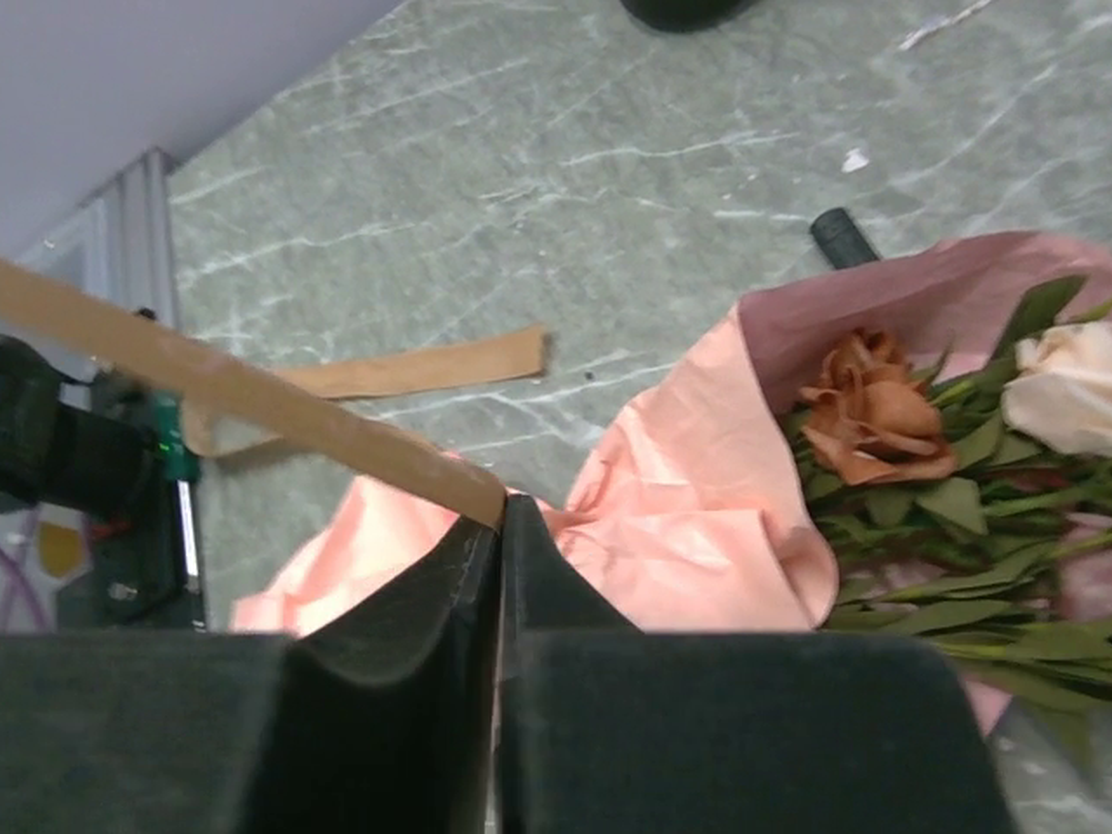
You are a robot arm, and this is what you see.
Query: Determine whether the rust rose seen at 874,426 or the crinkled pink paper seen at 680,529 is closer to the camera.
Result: the rust rose
